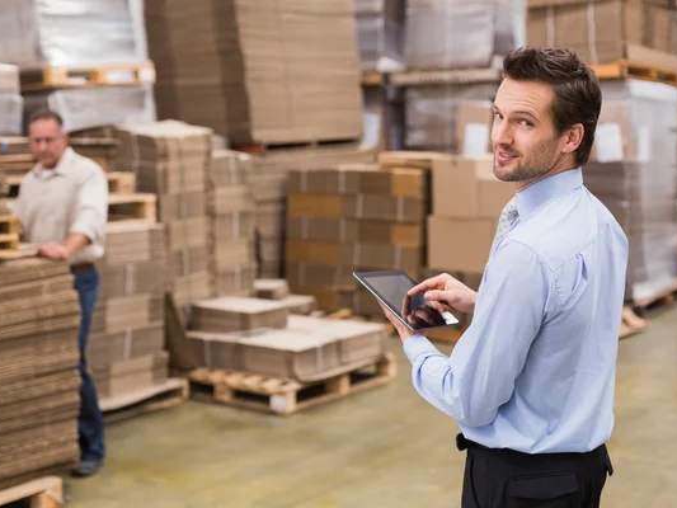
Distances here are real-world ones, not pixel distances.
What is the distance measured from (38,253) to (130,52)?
2961mm

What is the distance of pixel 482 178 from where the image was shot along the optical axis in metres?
8.32

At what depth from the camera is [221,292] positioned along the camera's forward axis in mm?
7612

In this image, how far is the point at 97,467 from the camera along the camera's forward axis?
17.9 ft

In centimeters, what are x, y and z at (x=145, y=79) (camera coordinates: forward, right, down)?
(763, -145, -131)

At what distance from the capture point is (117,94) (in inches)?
298

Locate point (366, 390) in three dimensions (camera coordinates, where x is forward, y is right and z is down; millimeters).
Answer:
(7117, 195, 954)

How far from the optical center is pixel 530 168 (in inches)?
80.7

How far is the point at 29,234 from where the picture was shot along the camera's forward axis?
5.74 meters

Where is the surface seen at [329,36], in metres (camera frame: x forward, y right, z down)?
(9.81, -0.09, -2.10)

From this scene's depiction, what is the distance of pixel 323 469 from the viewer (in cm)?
546

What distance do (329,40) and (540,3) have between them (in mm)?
2021

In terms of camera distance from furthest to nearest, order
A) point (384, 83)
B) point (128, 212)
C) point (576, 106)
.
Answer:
point (384, 83), point (128, 212), point (576, 106)

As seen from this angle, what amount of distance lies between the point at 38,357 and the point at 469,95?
6488mm

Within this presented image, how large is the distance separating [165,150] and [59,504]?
2.84 metres

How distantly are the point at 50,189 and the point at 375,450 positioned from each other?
7.65 feet

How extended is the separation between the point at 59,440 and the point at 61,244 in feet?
3.60

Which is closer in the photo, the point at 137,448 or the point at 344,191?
the point at 137,448

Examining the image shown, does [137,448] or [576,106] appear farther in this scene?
[137,448]

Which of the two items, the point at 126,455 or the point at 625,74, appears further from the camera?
the point at 625,74

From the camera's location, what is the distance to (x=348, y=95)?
396 inches

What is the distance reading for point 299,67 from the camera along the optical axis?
9501 millimetres

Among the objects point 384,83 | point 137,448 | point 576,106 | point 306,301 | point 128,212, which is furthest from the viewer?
point 384,83
